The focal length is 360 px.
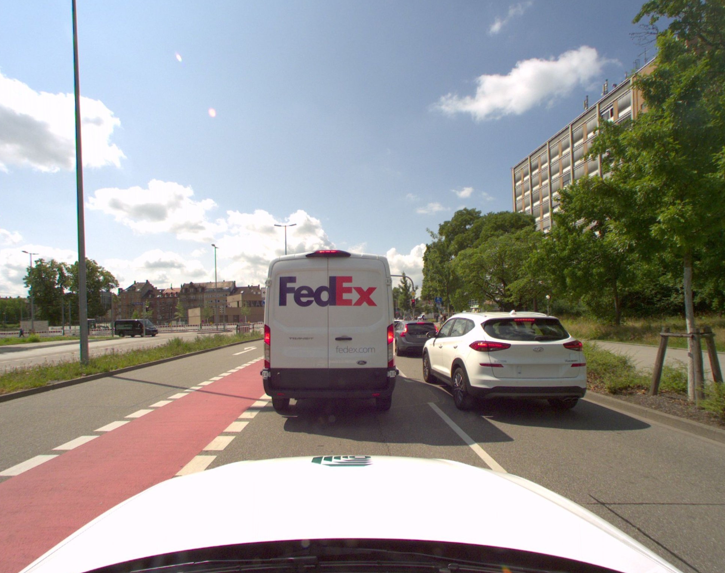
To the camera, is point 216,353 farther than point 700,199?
Yes

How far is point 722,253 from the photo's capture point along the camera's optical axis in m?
15.1

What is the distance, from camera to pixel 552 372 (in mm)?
5477

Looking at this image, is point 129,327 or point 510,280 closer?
point 510,280

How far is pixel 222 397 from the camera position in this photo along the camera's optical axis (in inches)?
273

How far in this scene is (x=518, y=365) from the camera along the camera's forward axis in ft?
18.2

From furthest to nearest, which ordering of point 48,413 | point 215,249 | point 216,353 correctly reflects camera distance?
point 215,249 > point 216,353 > point 48,413

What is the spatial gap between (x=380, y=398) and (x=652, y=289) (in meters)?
30.4

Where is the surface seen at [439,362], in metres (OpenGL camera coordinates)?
(1.57, -1.57, -7.59)

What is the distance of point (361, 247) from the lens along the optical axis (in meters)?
5.33

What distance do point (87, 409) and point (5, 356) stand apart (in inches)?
735

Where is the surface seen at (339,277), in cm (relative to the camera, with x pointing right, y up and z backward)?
(-35, 13, -537)

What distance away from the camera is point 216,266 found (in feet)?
172

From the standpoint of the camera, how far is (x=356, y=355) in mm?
5168

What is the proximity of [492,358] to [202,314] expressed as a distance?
226 ft

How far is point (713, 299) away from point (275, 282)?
3065 cm

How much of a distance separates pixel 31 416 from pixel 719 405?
1008 centimetres

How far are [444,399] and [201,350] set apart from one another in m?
13.0

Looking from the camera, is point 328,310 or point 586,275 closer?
point 328,310

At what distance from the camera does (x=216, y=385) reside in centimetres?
821

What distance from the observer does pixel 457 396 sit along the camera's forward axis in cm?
628

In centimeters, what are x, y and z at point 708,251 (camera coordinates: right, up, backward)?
(1298, 123, -1488)

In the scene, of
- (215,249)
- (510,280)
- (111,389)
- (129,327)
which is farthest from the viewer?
(215,249)
